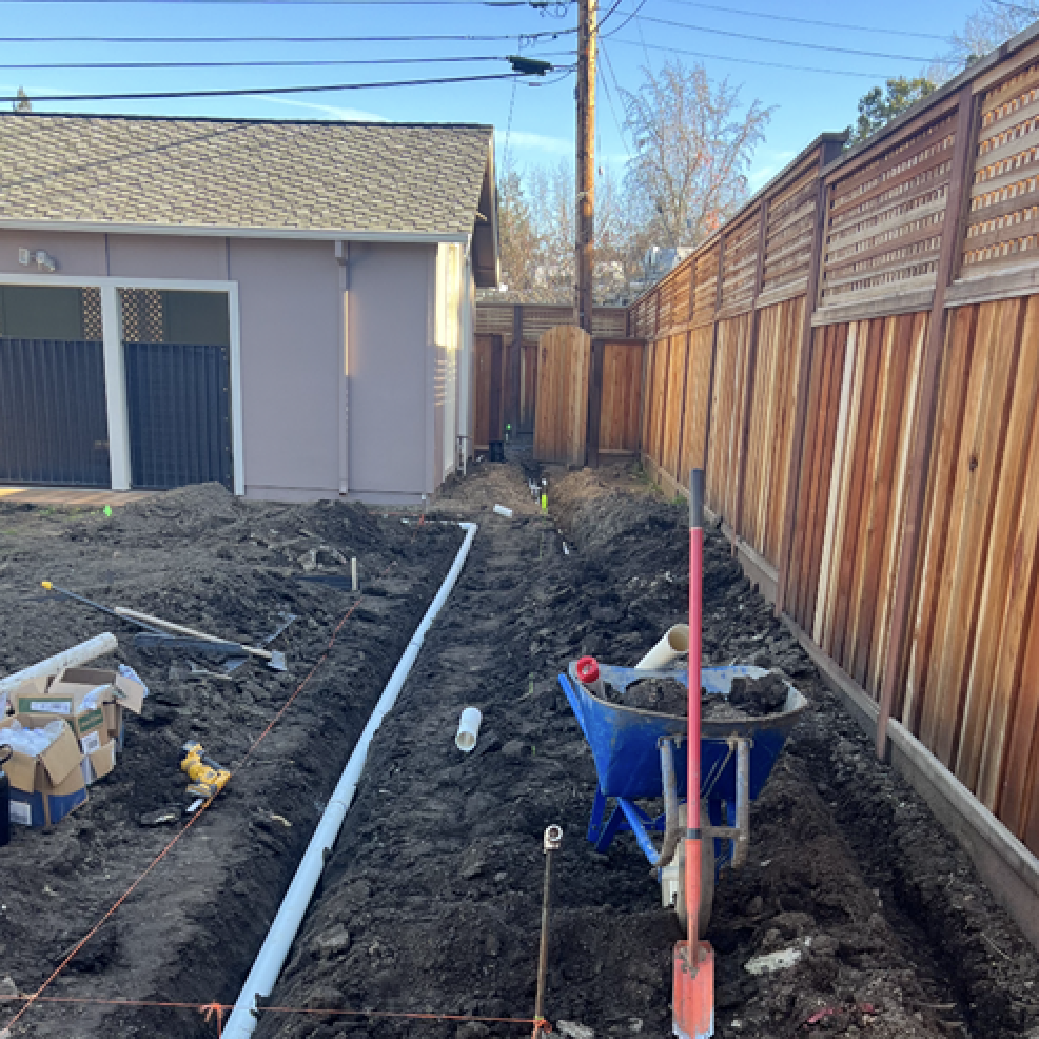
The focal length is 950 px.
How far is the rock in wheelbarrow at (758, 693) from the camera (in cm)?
388.7
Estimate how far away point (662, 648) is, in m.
4.229
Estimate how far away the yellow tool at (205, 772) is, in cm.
504.5
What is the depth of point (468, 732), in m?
5.559
